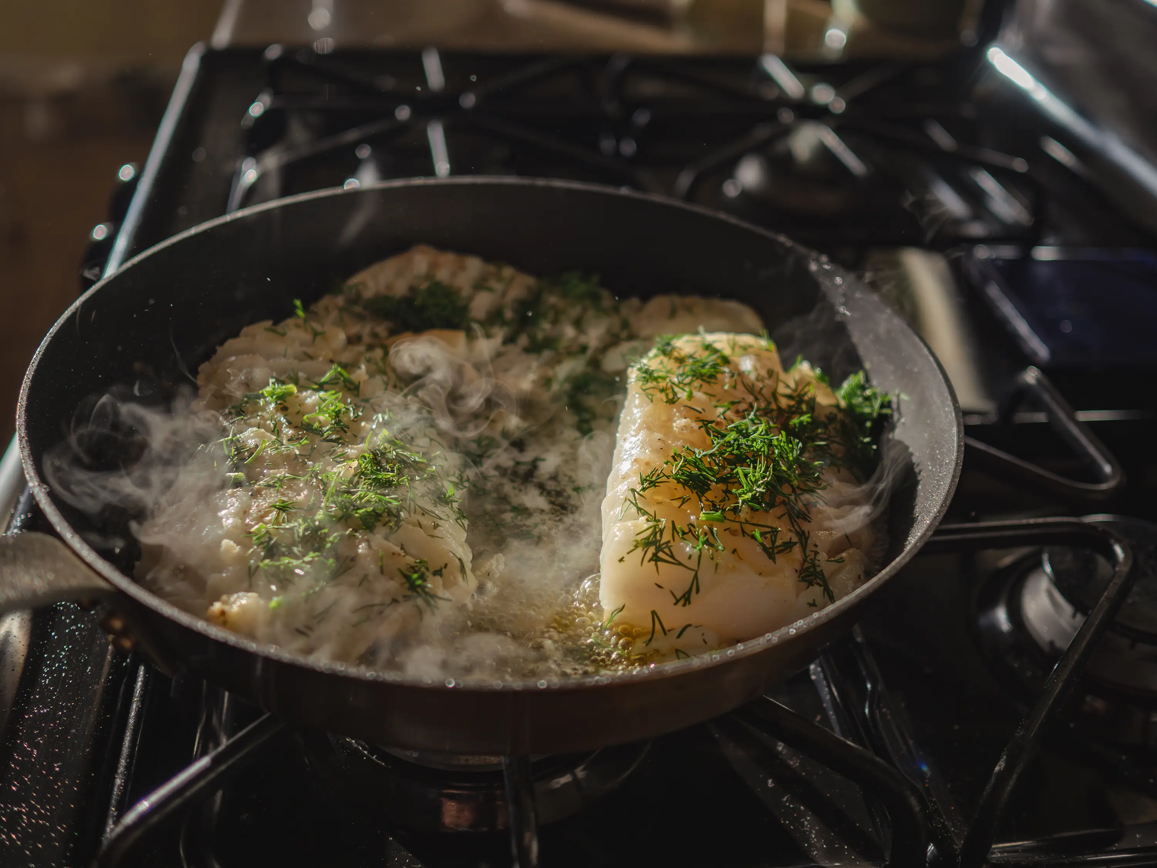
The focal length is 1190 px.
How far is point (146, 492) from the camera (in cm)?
39.6
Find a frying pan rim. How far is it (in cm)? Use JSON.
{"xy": [468, 682], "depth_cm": 29.6}
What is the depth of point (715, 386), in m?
0.445
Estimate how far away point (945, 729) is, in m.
0.401
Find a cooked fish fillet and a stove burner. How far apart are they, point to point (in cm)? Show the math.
Cooked fish fillet: at (719, 500), depth ≈ 39.9 cm
Stove burner: at (459, 782), depth ≈ 37.0 cm
Gap across the image ≈ 12.0 cm
Depth gap = 39.9 - 37.0 = 2.9 cm
Distance = √(gap across the image² + depth gap²) = √(12.0² + 2.9²) = 12.3 cm
